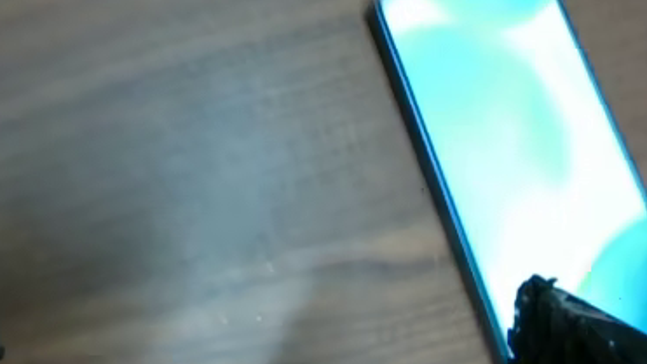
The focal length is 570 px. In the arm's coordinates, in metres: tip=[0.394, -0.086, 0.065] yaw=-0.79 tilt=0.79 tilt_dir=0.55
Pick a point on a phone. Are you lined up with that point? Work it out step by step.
Phone: pixel (532, 180)
Spot straight below the gripper: (196, 303)
Error right in the picture ≈ 0.110 m
Error up in the picture ≈ 0.040 m
Picture right, in the arm's axes = (cos(yaw), sin(yaw)) = (cos(-0.79), sin(-0.79)) = (0.704, -0.710)
Picture up, in the arm's axes = (-sin(yaw), cos(yaw)) = (0.710, 0.704)
Move = error right × picture right + error up × picture up = 0.110 × (0.704, -0.710) + 0.040 × (0.710, 0.704) = (0.106, -0.050) m
Target = tip + move = (0.394, -0.086) + (0.106, -0.050) = (0.500, -0.136) m
Length of the move = √(0.106² + (-0.050)²) = 0.117 m
Lined up (within 0.02 m)? 0.117 ≥ 0.02, so no
